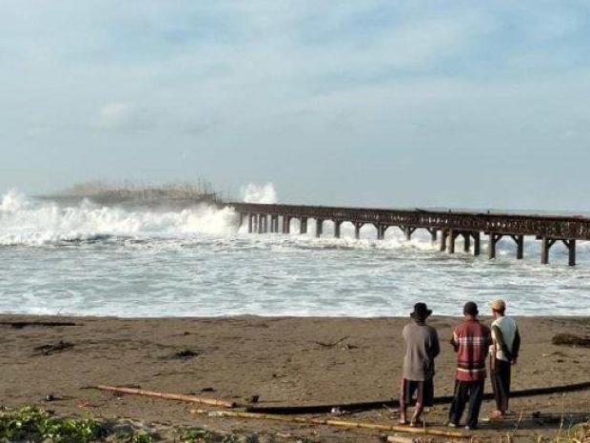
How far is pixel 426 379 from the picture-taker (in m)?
8.89

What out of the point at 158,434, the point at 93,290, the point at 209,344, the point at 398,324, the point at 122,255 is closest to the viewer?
the point at 158,434

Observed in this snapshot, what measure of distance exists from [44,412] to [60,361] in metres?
4.37

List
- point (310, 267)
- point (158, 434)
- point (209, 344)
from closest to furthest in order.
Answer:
1. point (158, 434)
2. point (209, 344)
3. point (310, 267)

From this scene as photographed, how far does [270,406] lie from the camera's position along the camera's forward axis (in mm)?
9647

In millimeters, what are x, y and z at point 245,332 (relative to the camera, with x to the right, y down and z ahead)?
(-1011, 2258, 16008)

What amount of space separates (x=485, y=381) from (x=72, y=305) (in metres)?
12.8

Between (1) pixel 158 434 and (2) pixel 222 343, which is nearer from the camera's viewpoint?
(1) pixel 158 434

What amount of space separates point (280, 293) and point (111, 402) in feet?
44.8

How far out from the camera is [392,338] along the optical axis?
50.3ft

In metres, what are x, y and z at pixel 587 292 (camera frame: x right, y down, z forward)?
(9.56, 2.33, 25.45)

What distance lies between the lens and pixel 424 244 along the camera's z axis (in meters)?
53.8

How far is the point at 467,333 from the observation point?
28.6ft

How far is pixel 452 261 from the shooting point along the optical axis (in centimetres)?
3884

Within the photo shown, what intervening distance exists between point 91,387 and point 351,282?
16607 millimetres

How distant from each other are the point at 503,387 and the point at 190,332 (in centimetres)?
817

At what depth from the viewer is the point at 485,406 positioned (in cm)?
989

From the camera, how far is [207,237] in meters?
63.3

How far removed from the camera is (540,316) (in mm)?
18947

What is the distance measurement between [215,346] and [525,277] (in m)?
19.1

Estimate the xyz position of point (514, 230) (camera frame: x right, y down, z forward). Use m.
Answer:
(11.46, 0.45, 40.82)

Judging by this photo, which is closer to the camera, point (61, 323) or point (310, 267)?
point (61, 323)

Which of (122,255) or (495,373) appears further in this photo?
(122,255)
